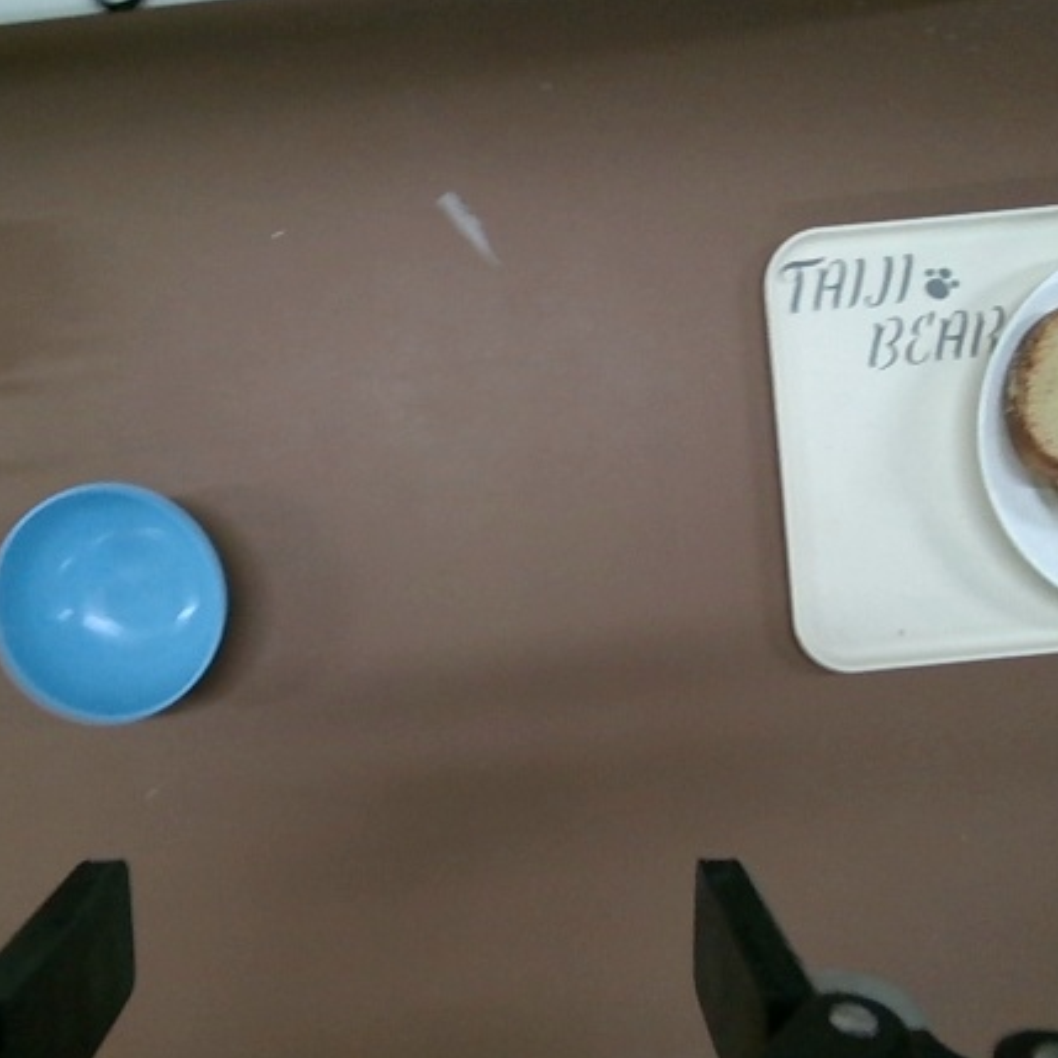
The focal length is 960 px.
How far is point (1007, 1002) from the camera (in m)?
0.58
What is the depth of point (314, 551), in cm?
58.2
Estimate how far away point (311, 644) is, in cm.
58.3
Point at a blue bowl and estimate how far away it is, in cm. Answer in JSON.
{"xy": [107, 602], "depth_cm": 57.3}
